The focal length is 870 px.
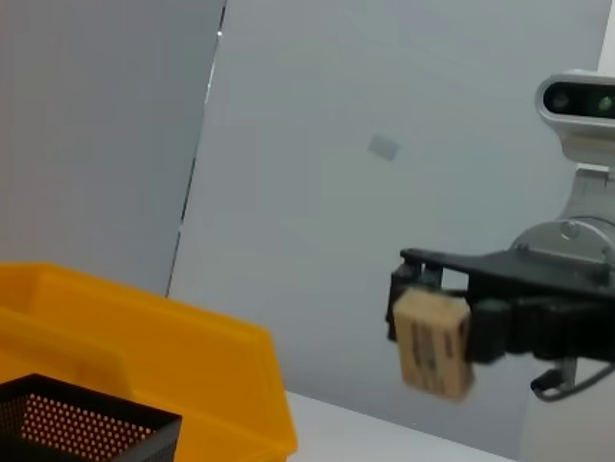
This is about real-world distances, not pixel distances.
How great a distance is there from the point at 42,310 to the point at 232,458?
0.567ft

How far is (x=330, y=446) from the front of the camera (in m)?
0.73

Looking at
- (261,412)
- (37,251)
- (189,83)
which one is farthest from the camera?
(189,83)

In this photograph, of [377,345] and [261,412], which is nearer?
[261,412]

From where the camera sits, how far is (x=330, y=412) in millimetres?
842

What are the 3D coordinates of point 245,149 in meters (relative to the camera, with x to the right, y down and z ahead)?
(-0.067, -0.088, 0.941)

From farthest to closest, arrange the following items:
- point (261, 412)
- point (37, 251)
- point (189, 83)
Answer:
point (189, 83) → point (37, 251) → point (261, 412)

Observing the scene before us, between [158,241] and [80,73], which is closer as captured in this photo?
[80,73]

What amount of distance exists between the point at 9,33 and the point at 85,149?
0.14 metres

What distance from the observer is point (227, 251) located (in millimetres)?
948

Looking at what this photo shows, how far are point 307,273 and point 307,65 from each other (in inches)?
8.83

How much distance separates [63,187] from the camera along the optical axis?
2.423 feet

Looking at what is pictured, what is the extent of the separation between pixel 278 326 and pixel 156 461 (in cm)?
59.9

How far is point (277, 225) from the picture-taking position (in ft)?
3.09

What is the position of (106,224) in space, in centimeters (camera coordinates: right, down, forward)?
(-18.6, -0.6, 81.3)

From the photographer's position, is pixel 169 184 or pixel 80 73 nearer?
pixel 80 73

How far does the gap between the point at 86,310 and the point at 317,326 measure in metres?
0.40

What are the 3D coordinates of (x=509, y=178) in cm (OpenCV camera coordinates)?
(21.3, -5.5, 91.9)

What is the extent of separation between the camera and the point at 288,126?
93.6 centimetres

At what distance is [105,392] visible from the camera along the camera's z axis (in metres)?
0.41

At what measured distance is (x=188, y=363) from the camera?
542 millimetres

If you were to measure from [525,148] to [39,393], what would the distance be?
25.80 inches

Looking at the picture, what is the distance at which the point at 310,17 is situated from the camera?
3.045ft
